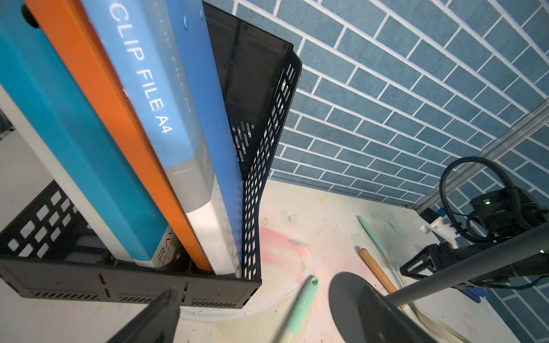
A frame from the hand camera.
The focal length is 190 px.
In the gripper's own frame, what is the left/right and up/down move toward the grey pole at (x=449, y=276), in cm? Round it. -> right 23 centimeters, down 12 centimeters
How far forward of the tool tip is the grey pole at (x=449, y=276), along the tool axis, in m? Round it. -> roughly 0.10 meters
